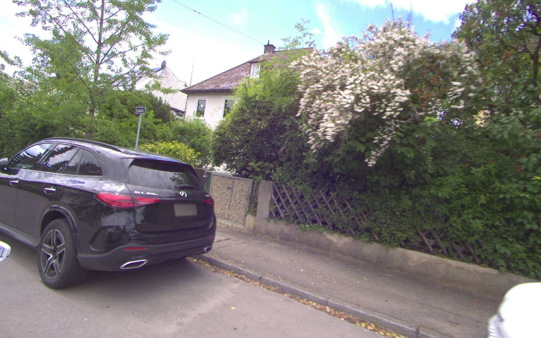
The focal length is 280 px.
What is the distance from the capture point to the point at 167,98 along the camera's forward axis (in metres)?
28.1

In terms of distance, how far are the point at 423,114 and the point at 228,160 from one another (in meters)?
4.77

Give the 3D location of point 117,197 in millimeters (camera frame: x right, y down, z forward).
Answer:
(-1677, 217, 3032)

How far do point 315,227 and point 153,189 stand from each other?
3.43 m

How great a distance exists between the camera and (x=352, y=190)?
17.6 ft

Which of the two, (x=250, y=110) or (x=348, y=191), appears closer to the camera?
(x=348, y=191)

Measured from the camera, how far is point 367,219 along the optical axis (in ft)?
16.9

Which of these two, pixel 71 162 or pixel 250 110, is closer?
pixel 71 162

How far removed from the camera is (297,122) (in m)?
6.17

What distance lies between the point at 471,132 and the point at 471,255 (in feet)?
6.55

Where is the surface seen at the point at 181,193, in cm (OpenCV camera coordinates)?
(-109, 20, 336)

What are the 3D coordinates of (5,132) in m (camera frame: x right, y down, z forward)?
(-13.63, -2.16, 14.23)

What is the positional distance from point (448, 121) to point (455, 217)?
1.63 meters

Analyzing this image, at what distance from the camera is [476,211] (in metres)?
4.33

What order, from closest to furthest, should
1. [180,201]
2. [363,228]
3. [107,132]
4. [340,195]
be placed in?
[180,201], [363,228], [340,195], [107,132]

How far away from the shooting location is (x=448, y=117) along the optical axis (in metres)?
4.53

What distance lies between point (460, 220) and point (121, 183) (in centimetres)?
480

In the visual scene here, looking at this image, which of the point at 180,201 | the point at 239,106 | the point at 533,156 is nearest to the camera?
the point at 180,201

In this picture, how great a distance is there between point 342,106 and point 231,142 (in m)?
3.56

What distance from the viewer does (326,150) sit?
5.27m

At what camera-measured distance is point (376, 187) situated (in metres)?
5.09

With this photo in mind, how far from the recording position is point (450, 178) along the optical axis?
4.48 meters

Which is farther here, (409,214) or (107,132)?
(107,132)
